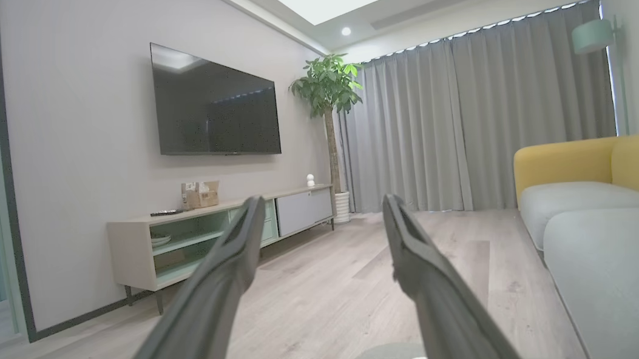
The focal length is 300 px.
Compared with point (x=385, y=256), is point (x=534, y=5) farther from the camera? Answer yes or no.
yes

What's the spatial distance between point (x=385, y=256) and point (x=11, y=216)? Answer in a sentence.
Measured point to point, point (x=385, y=256) and point (x=11, y=216) are 2.09 m apart.

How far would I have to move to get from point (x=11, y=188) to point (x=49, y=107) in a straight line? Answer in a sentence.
The distance separating point (x=11, y=188) and point (x=49, y=107) is roughly 0.44 m.

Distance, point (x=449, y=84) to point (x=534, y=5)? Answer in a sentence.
The real-world distance between point (x=449, y=84) and point (x=534, y=5) is approximately 1.11 m.

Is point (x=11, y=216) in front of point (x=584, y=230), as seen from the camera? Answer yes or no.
no

